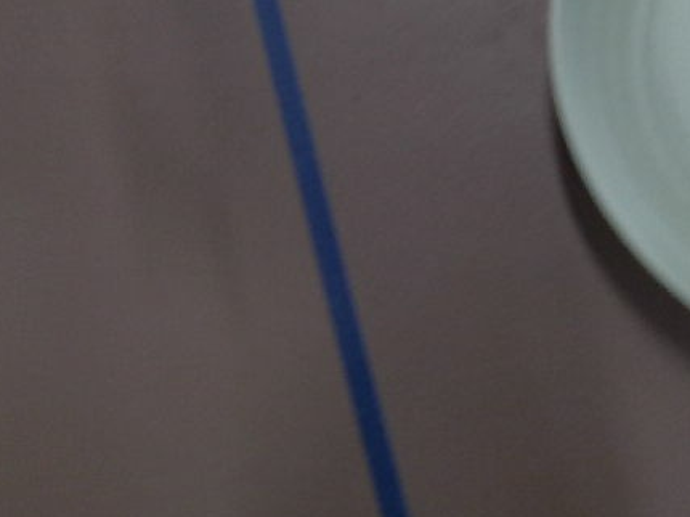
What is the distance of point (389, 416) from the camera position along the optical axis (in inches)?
10.73

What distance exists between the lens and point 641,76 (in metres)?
0.250

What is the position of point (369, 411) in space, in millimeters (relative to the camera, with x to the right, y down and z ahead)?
(9, 56, 275)

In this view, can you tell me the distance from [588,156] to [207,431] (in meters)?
0.173

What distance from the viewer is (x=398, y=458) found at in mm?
272

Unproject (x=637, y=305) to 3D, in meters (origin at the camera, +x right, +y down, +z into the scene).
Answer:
(0.102, 0.017, 0.255)

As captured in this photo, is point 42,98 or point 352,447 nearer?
point 352,447

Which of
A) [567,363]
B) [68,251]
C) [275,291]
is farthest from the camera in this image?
[68,251]

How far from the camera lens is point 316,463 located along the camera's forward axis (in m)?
0.279

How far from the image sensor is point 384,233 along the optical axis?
0.274m

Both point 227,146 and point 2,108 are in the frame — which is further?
point 2,108

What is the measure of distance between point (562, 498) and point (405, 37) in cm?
17.6

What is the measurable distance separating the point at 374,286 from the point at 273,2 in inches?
4.65

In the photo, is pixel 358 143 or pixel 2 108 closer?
pixel 358 143

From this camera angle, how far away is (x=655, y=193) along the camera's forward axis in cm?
24.7

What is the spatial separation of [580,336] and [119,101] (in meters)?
0.200

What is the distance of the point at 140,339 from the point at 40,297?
1.84 inches

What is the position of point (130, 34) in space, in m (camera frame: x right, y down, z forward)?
(-0.087, -0.091, 0.300)

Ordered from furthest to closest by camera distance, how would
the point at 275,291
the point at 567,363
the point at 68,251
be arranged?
the point at 68,251
the point at 275,291
the point at 567,363

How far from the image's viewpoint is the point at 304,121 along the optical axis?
283 mm

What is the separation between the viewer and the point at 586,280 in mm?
259

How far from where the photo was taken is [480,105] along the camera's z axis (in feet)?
0.880

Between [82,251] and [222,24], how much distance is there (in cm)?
10.6
